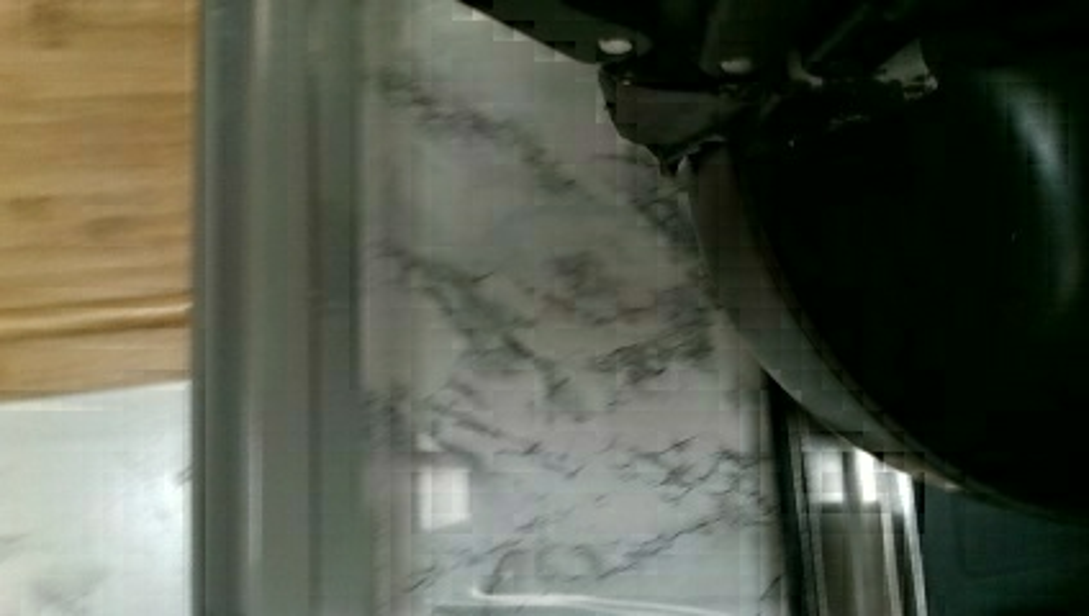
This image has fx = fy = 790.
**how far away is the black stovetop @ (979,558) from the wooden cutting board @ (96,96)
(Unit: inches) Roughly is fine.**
12 in

